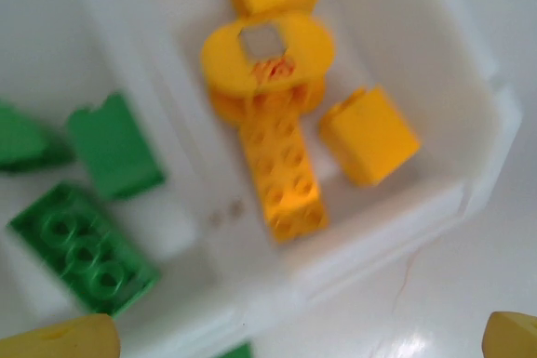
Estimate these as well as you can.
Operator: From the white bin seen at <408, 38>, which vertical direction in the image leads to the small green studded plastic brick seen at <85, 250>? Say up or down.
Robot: Down
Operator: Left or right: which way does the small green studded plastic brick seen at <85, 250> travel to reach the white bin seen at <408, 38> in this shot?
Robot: Right
